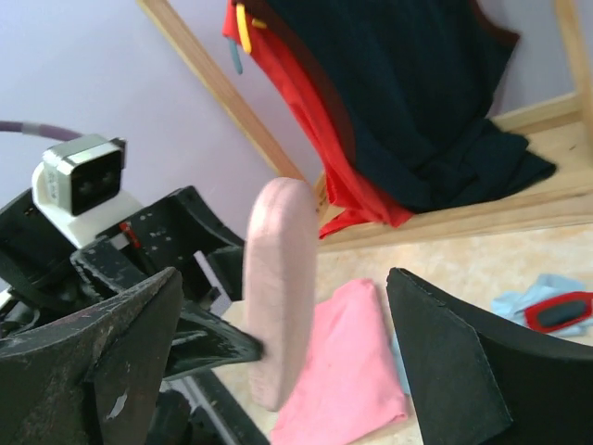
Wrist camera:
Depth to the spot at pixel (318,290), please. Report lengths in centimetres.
Around 68.9 cm.
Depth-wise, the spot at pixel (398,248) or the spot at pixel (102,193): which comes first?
Pretty sure it's the spot at pixel (102,193).
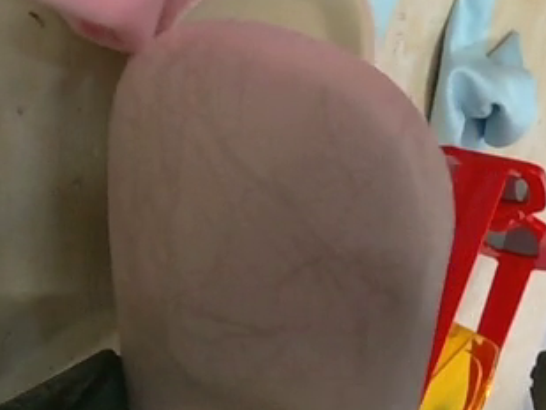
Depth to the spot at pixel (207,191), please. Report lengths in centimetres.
Around 10.9 cm.
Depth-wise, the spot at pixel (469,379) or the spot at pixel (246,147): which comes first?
Pretty sure it's the spot at pixel (246,147).
